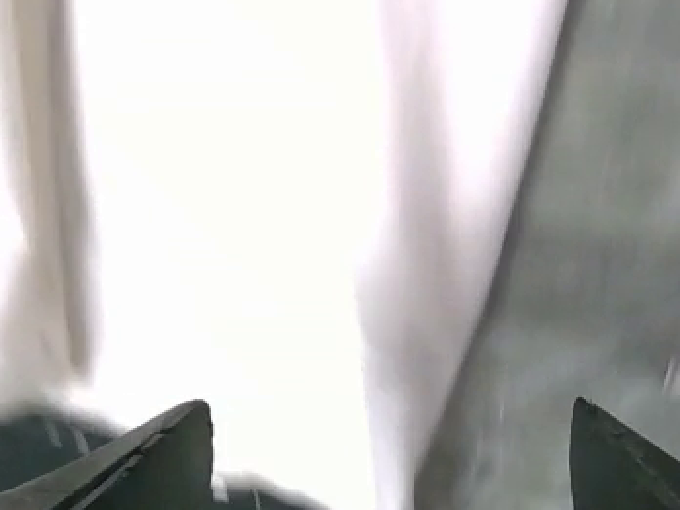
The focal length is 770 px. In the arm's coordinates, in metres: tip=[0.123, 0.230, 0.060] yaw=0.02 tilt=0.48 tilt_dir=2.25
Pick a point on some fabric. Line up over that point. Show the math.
Fabric: at (145, 137)
Spot straight below the gripper: (457, 310)
Gap right in the image ≈ -0.084 m
Gap up in the image ≈ 0.037 m
Image right, in the arm's axes = (cos(yaw), sin(yaw)) = (cos(0.02), sin(0.02)) = (1.000, 0.020)
Image up, in the arm's axes = (-sin(yaw), cos(yaw)) = (-0.020, 1.000)
Move = gap right × image right + gap up × image up = -0.084 × (1.000, 0.020) + 0.037 × (-0.020, 1.000) = (-0.085, 0.035) m
Goal = tip + move = (0.123, 0.230) + (-0.085, 0.035) = (0.038, 0.265) m
Distance to move = √((-0.085)² + 0.035²) = 0.092 m
Lined up before the move (within 0.02 m)? 0.092 ≥ 0.02, so no
